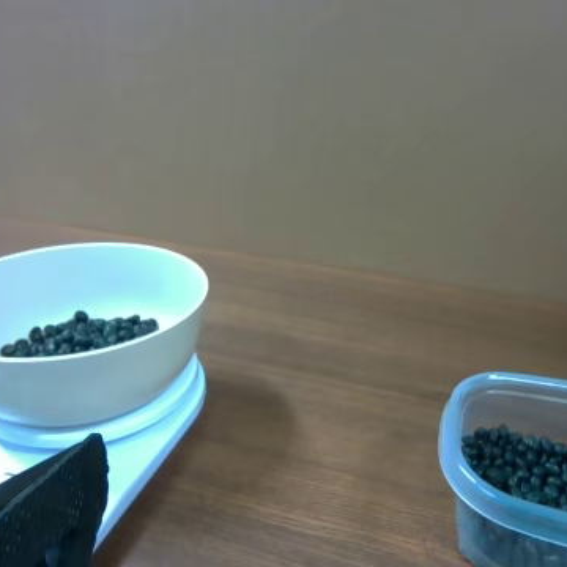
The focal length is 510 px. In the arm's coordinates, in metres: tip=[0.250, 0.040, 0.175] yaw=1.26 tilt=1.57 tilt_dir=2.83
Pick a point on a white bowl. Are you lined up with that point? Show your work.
White bowl: at (22, 292)
Going straight down, the gripper lands: below the picture
Error right in the picture ≈ -0.240 m
Error up in the picture ≈ 0.263 m
Picture right, in the arm's axes = (cos(yaw), sin(yaw)) = (cos(1.26), sin(1.26)) = (0.306, 0.952)
Picture up, in the arm's axes = (-sin(yaw), cos(yaw)) = (-0.952, 0.306)
Move = error right × picture right + error up × picture up = -0.240 × (0.306, 0.952) + 0.263 × (-0.952, 0.306) = (-0.324, -0.148) m
New position = tip + move = (0.250, 0.040) + (-0.324, -0.148) = (-0.074, -0.108) m
Length of the move = √((-0.324)² + (-0.148)²) = 0.356 m
Lined up (within 0.02 m)? 0.356 ≥ 0.02, so no
